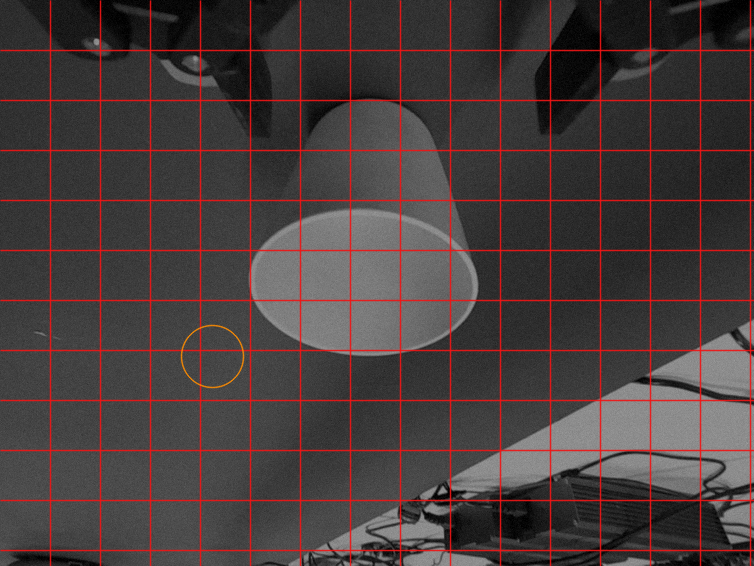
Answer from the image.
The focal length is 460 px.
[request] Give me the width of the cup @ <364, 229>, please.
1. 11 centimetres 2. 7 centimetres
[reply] 2.
